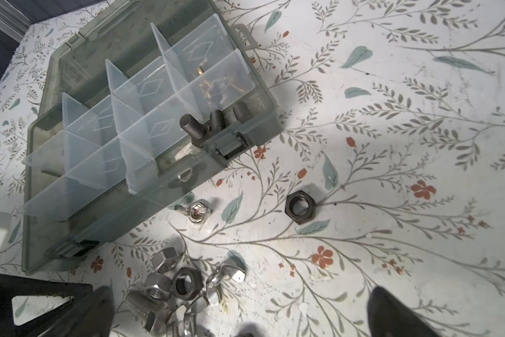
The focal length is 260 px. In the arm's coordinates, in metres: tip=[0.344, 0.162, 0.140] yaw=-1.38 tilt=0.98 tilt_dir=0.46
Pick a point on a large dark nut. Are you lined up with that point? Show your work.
Large dark nut: at (187, 278)
Spot straight below the gripper: (302, 297)
Error right in the image ~ -0.107 m
Error up in the image ~ 0.014 m
Image right, in the arm's axes = (cos(yaw), sin(yaw)) = (cos(-1.38), sin(-1.38)) = (0.190, -0.982)
Image up, in the arm's axes = (-sin(yaw), cos(yaw)) = (0.982, 0.190)
Move = error right * image right + error up * image up = -0.107 * (0.190, -0.982) + 0.014 * (0.982, 0.190) = (-0.007, 0.108) m
Target = tip + move = (0.344, 0.162) + (-0.007, 0.108) = (0.337, 0.270) m
Length of the move = sqrt((-0.007)**2 + 0.108**2) = 0.108 m
Lined up (within 0.02 m)? 0.108 >= 0.02, so no
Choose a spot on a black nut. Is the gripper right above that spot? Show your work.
Black nut: at (298, 200)
Spot straight below the gripper: (302, 297)
Error right in the image ~ 0.004 m
Error up in the image ~ 0.072 m
Image right, in the arm's axes = (cos(yaw), sin(yaw)) = (cos(-1.38), sin(-1.38)) = (0.190, -0.982)
Image up, in the arm's axes = (-sin(yaw), cos(yaw)) = (0.982, 0.190)
Move = error right * image right + error up * image up = 0.004 * (0.190, -0.982) + 0.072 * (0.982, 0.190) = (0.071, 0.010) m
Target = tip + move = (0.344, 0.162) + (0.071, 0.010) = (0.415, 0.172) m
Length of the move = sqrt(0.071**2 + 0.010**2) = 0.072 m
Lined up (within 0.02 m)? 0.072 >= 0.02, so no
